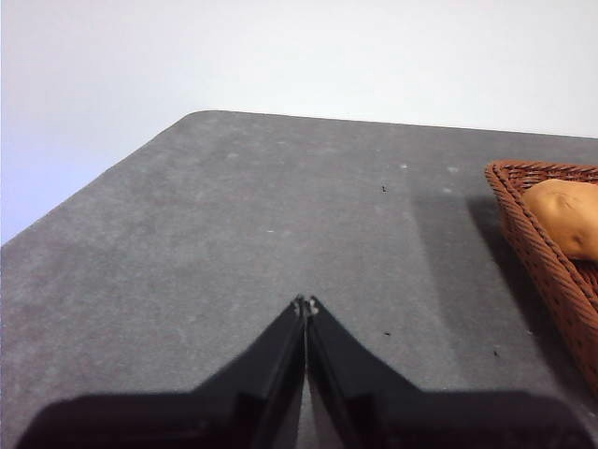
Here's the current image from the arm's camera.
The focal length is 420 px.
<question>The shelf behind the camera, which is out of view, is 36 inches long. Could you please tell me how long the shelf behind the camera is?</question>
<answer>The shelf is 36 inches long.</answer>
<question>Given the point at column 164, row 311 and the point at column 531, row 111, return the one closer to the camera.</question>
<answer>It looks like the point at column 164, row 311 is nearer.</answer>
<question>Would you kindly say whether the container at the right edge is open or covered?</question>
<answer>It is open at the top.</answer>
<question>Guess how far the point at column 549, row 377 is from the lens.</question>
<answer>26.8 centimetres or so.</answer>
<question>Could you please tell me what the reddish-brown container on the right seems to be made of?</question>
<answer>Woven wicker or rattan-like strands</answer>
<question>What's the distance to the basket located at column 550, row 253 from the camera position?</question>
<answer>It's 28.9 centimetres away.</answer>
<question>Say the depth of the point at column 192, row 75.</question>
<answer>It's roughly 72.2 centimetres from the lens.</answer>
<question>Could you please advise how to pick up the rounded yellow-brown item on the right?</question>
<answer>Grip it gently from above</answer>
